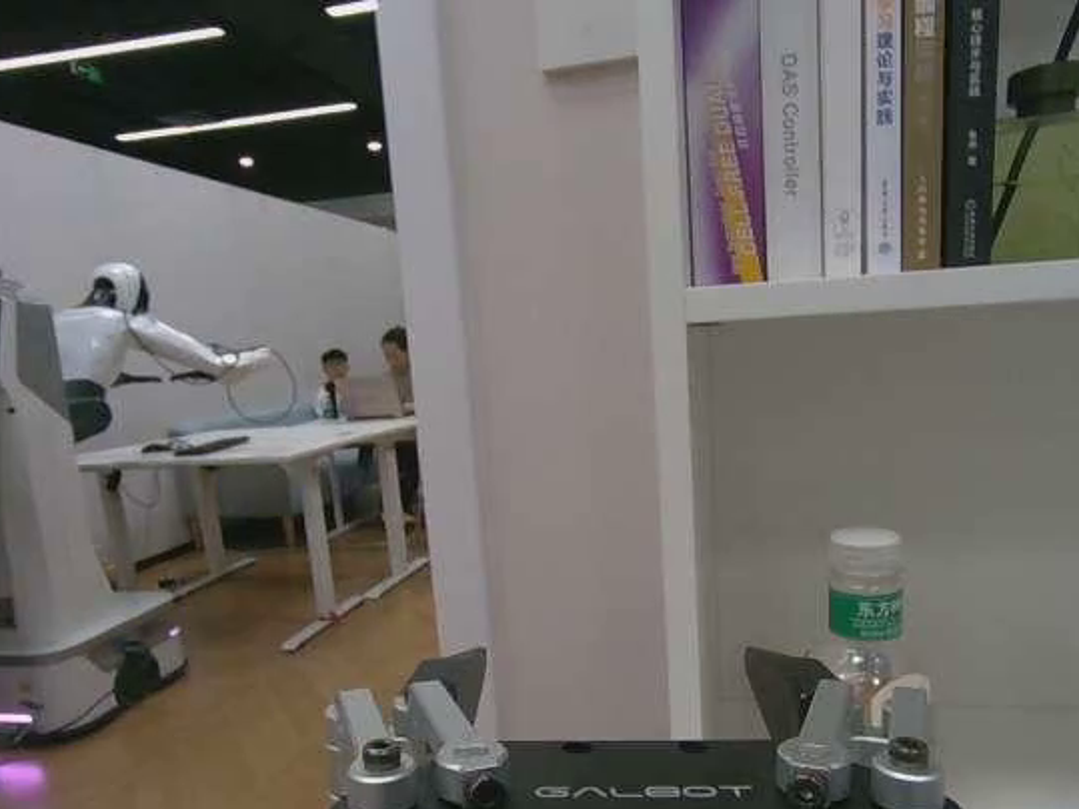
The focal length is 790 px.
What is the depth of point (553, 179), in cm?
65.1
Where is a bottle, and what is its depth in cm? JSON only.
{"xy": [865, 555], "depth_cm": 43.4}
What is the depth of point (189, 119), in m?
5.74
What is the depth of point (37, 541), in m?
2.20
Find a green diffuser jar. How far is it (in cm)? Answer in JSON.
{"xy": [1069, 199], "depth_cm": 45.9}
